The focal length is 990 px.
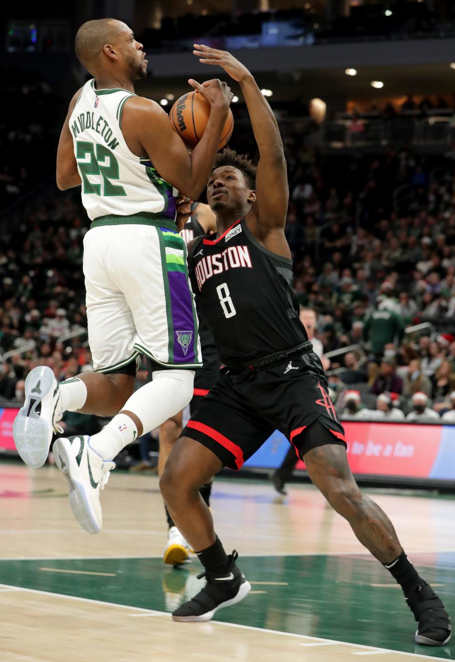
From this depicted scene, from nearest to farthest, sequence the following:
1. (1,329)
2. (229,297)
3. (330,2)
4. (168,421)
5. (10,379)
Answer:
1. (229,297)
2. (168,421)
3. (10,379)
4. (1,329)
5. (330,2)

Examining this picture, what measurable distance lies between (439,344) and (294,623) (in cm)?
1145

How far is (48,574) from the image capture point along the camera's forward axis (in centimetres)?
545

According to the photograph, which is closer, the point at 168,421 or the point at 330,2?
the point at 168,421

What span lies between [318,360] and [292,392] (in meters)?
0.31

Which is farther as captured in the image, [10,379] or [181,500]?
[10,379]

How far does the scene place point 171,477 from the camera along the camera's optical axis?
14.4ft

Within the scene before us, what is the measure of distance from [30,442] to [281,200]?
1.55m

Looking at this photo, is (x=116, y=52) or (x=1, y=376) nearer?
(x=116, y=52)

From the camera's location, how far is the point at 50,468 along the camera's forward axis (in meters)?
14.7

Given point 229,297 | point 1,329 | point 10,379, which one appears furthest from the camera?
point 1,329

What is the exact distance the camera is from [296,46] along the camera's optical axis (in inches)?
967

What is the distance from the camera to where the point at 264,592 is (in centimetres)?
512

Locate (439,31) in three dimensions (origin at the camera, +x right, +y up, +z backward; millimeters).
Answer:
(4961, 7002, -23091)

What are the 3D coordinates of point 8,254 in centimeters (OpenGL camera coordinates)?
(-569, 200, -2569)

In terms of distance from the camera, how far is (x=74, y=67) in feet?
101

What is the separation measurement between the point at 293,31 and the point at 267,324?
71.4ft

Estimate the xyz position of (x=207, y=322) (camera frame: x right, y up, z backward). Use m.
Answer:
(-0.09, 0.04, -4.66)

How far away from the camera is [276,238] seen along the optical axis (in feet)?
14.8

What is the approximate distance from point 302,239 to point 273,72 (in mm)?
5641

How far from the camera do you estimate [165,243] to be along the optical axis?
4161 millimetres

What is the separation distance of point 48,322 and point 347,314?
729 centimetres

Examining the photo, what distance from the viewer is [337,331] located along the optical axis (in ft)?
58.4
